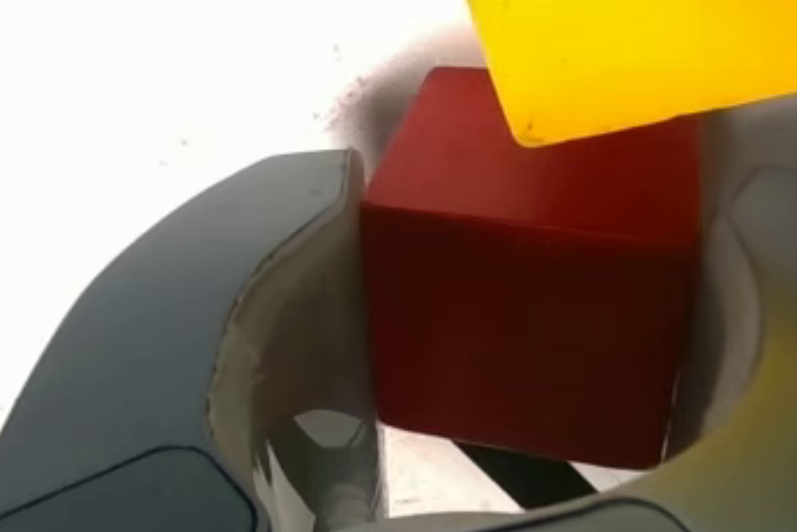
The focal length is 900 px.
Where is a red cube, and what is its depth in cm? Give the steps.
Pixel: (528, 275)
Opposite edges: (361, 234), (692, 297)
Size in the image = sqrt((692 - 361)**2 + (297 - 234)**2) = 337 px
True size ~ 3.9 cm
Distance = focal length * true size / size in the image = 900 * 3.9 / 337 = 10.4 cm
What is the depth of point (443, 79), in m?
0.134
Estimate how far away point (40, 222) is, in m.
0.187
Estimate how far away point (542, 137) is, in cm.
9.6
